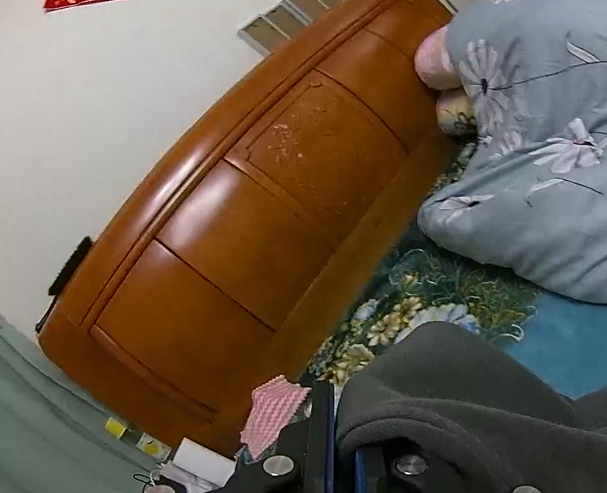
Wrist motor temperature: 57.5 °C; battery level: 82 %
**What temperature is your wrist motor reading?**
My wrist motor is reading 57.5 °C.

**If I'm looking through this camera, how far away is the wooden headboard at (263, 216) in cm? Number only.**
93.3

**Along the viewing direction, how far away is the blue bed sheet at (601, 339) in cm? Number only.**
37.3

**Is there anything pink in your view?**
Yes, there is.

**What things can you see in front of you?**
I can see a wooden headboard, a floral quilt, a flowered bed sheet, a dark grey fabric, a pink cloth, a bottle with a yellow cap and a curtain.

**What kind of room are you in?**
I am in a bedroom, next to a bed.

